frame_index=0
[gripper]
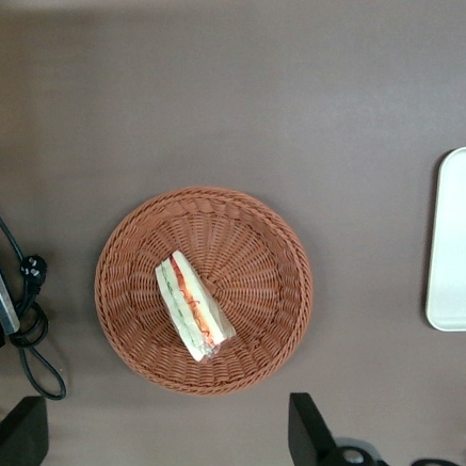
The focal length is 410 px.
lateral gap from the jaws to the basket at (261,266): Right by 0.07 meters
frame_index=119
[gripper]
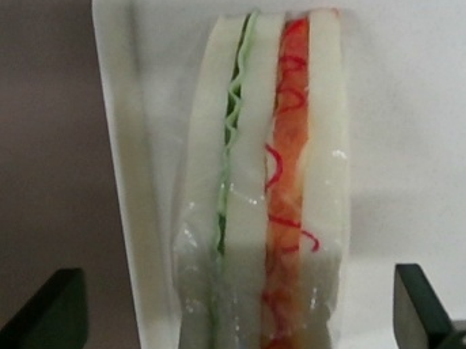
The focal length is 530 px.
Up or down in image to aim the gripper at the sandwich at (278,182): Up
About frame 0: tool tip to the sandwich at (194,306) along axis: 0.35 meters
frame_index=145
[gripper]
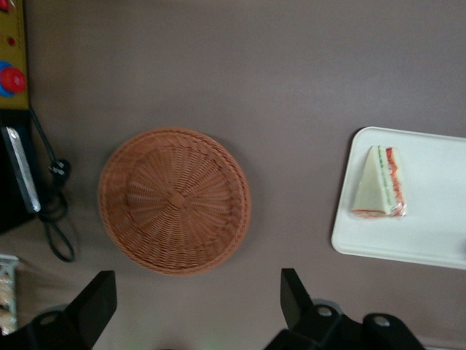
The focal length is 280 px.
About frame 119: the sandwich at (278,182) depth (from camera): 0.15 meters
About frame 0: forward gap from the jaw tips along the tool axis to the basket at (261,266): 0.43 meters
